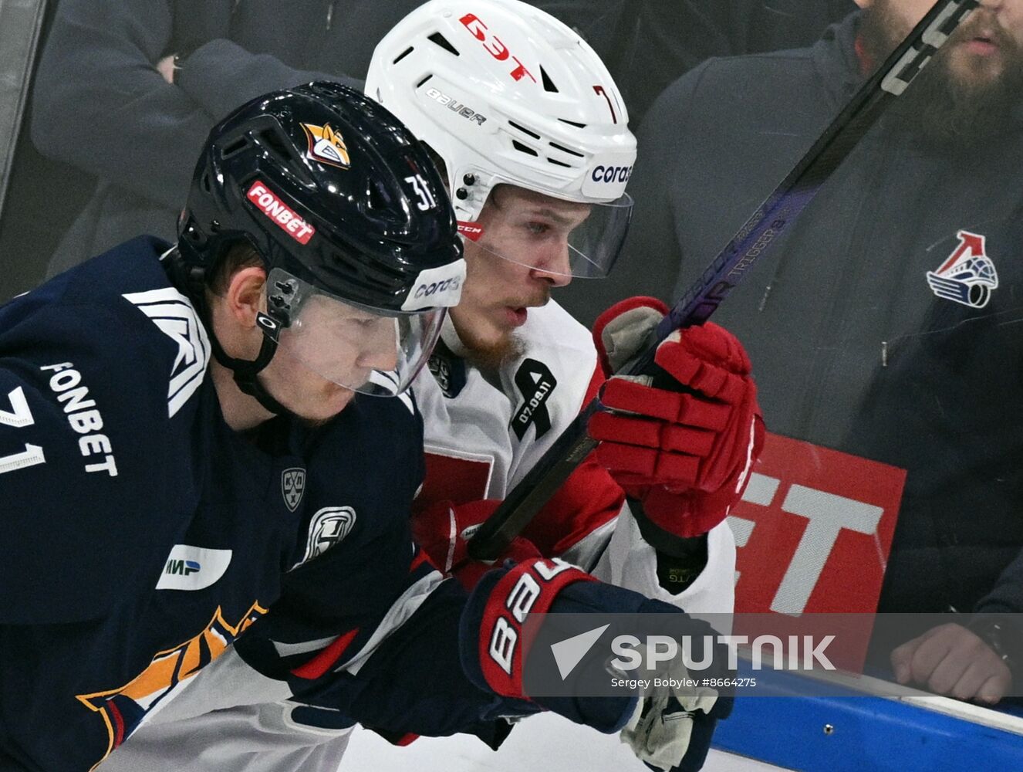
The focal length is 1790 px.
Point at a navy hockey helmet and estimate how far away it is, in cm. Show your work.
Location: (329, 229)
Edges: (248, 103), (417, 367)
Span in the image = sqrt((417 - 248)^2 + (367 - 103)^2) = 313 px
True span ≈ 27.7 cm
Depth = focal length * true span / span in the image = 1790 * 27.7 / 313 = 158.4 cm
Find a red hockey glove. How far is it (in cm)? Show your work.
Location: (676, 419)
Edges: (648, 298), (703, 531)
Span in the image = sqrt((703 - 648)^2 + (531 - 298)^2) = 239 px
True span ≈ 24.2 cm
Depth = focal length * true span / span in the image = 1790 * 24.2 / 239 = 181.2 cm
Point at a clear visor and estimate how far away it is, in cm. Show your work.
Location: (351, 338)
Edges: (269, 305), (423, 363)
Span in the image = sqrt((423 - 269)^2 + (363 - 305)^2) = 165 px
True span ≈ 14.7 cm
Depth = focal length * true span / span in the image = 1790 * 14.7 / 165 = 159.5 cm
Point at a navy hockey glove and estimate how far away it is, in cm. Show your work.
Location: (633, 714)
Edges: (471, 593), (713, 728)
Span in the image = sqrt((713 - 471)^2 + (728 - 593)^2) = 277 px
True span ≈ 27.2 cm
Depth = focal length * true span / span in the image = 1790 * 27.2 / 277 = 175.8 cm
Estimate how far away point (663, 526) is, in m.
1.917
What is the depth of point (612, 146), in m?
1.957
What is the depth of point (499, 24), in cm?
198.7
